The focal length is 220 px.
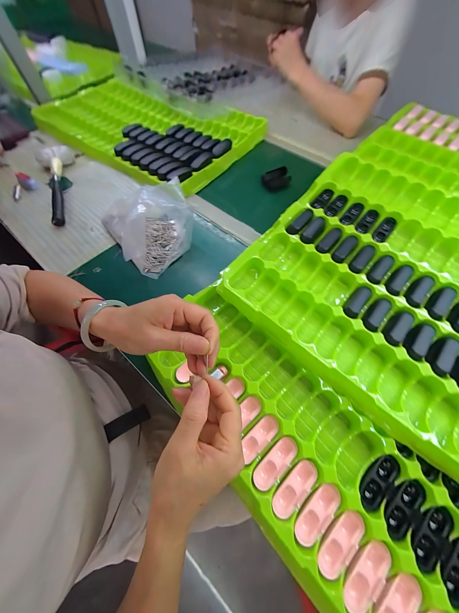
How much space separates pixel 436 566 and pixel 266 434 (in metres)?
0.198

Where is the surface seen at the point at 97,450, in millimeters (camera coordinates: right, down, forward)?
(-157, 171, 256)

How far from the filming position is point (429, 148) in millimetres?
477

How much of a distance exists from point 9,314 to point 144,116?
2.230 feet

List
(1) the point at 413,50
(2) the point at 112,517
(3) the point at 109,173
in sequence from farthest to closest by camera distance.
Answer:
(1) the point at 413,50
(3) the point at 109,173
(2) the point at 112,517

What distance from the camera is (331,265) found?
0.350 meters

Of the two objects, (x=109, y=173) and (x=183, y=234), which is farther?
(x=109, y=173)

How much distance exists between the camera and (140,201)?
336 millimetres

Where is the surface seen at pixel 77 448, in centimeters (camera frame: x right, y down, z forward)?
(-16.0, 14.9, 22.6)

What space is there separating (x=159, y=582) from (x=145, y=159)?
668mm

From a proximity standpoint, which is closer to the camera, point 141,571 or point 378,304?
point 141,571

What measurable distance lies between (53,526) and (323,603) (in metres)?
0.258

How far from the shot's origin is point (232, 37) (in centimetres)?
97.1

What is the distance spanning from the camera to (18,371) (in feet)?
0.674

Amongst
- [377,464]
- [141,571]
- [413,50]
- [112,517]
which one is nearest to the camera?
[141,571]

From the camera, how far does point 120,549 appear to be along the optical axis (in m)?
0.335

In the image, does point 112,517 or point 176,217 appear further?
point 176,217

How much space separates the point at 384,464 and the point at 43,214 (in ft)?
2.419

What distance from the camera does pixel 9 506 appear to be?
15.6 cm

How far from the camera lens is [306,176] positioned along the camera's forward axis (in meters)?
0.625

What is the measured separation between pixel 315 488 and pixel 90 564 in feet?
1.089

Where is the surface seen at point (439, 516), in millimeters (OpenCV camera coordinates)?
(231, 231, 237)

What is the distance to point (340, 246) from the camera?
1.179 feet
